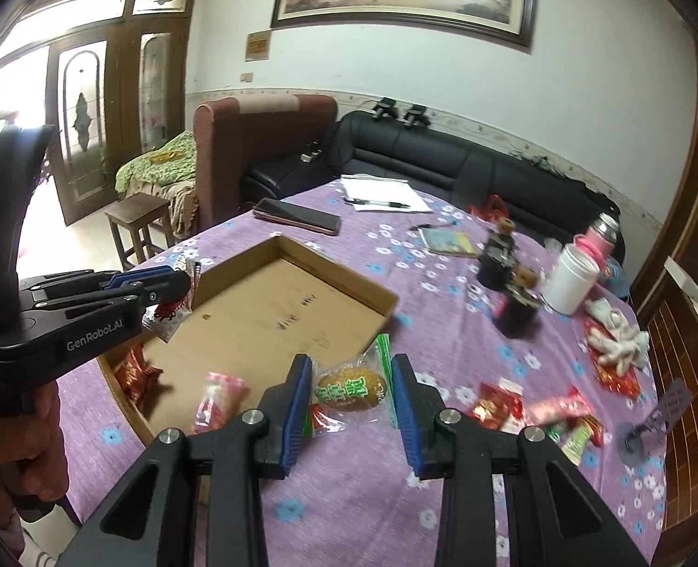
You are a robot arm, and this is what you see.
**Question:** How far back from the lens is the phone @ (298,217)?
(A) 19.8 inches
(B) 10.5 inches
(C) 37.3 inches
(D) 70.2 inches
**Answer:** (A) 19.8 inches

**Question:** Please compute the straight-line distance between the pink packet @ (219,395) and the white jar @ (571,279).
(A) 14.2 inches
(B) 21.0 inches
**Answer:** (B) 21.0 inches

**Question:** Which one is closer to the lens, the red packet @ (136,376) or the booklet @ (448,242), in this image?
(A) the booklet
(B) the red packet
**Answer:** (B) the red packet

**Question:** I need to know which of the pen @ (394,204) and the flowered purple cloth @ (446,328) is farther from the camera.
(A) the pen
(B) the flowered purple cloth
**Answer:** (A) the pen

**Question:** Is point (184,291) or the golden pastry @ (353,388) the nearer one?
(A) point (184,291)
(B) the golden pastry @ (353,388)
**Answer:** (B) the golden pastry @ (353,388)

**Question:** Which has more distance from the camera: the white jar @ (571,279) or the pink packet @ (219,395)?
(A) the pink packet
(B) the white jar
**Answer:** (B) the white jar

**Question:** Along the viewing direction, how far away is the stool @ (138,226)?
(A) 19.3 inches
(B) 86.2 inches
(C) 40.8 inches
**Answer:** (C) 40.8 inches

